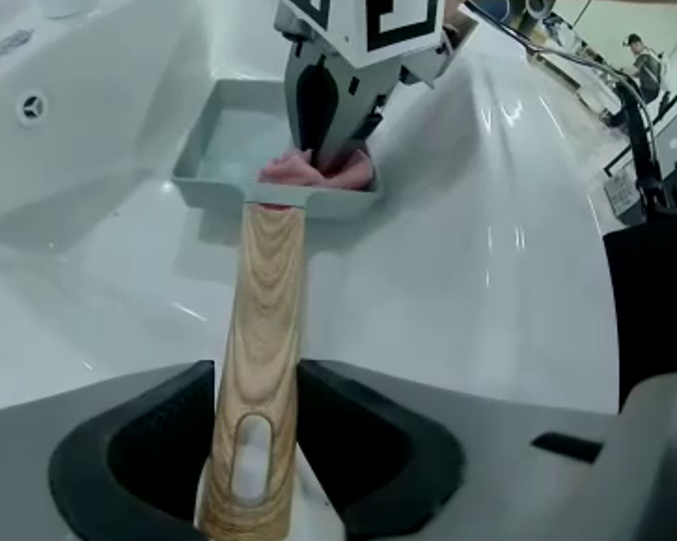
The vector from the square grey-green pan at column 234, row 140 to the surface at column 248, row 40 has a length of 14.8 centimeters.
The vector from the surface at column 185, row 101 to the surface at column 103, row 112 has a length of 12.0 centimeters.
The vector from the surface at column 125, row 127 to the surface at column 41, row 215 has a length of 11.7 centimeters.
